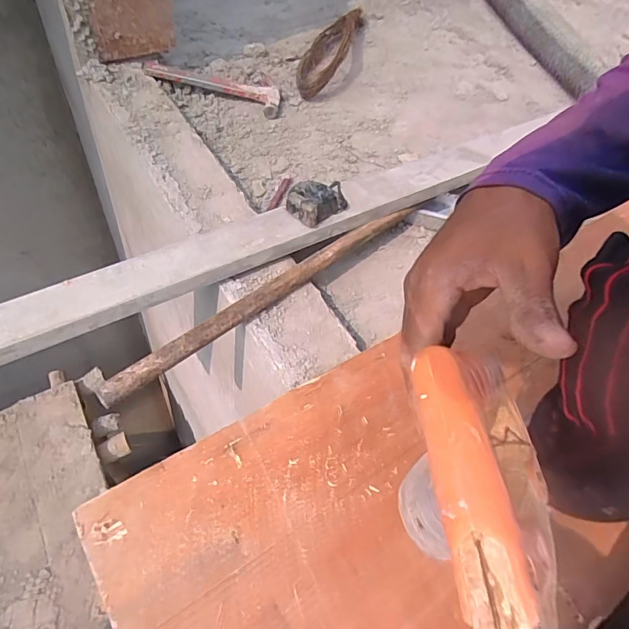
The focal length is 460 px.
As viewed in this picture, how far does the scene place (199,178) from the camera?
72.7 cm

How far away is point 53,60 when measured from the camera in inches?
43.75

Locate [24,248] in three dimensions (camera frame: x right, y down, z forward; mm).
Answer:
(-1007, -230, 1500)

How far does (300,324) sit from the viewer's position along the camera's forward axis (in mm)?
617

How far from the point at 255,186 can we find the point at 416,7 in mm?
814

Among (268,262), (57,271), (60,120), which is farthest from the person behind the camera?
(57,271)

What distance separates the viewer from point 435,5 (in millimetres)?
1229

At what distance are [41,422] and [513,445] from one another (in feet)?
5.68

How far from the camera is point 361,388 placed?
1.858ft

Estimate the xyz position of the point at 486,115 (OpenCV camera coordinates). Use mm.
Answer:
(375, -441, 1021)

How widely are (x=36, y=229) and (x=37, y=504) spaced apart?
0.92 m

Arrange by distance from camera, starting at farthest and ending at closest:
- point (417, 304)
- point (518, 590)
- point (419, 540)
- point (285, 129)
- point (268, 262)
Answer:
1. point (285, 129)
2. point (268, 262)
3. point (419, 540)
4. point (417, 304)
5. point (518, 590)

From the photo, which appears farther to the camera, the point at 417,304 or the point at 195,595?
the point at 195,595

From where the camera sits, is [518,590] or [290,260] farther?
[290,260]

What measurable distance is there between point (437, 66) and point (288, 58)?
14.02 inches

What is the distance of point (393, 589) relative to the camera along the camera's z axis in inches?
17.88

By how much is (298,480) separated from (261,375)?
0.18 m

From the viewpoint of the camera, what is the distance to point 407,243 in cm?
78.9

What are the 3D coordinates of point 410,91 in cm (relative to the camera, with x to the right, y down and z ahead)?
(21.3, -50.3, 102.2)

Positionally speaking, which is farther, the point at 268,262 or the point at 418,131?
the point at 418,131

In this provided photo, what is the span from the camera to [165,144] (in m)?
0.76

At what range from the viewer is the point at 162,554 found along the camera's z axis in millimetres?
426

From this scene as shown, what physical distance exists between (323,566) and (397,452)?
0.462ft
